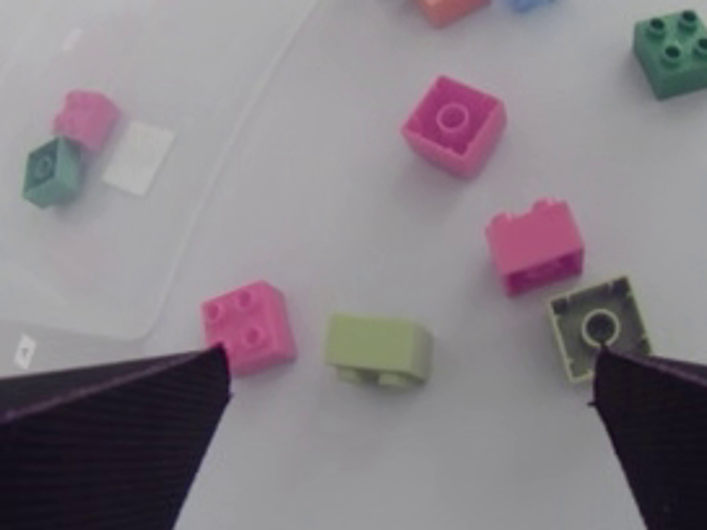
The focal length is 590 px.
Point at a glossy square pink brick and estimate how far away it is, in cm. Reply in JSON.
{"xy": [245, 318], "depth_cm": 23.1}
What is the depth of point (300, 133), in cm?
28.2
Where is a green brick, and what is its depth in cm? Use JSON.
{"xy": [674, 45], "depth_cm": 22.5}
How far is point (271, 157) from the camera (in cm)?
28.1
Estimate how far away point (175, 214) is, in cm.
28.3
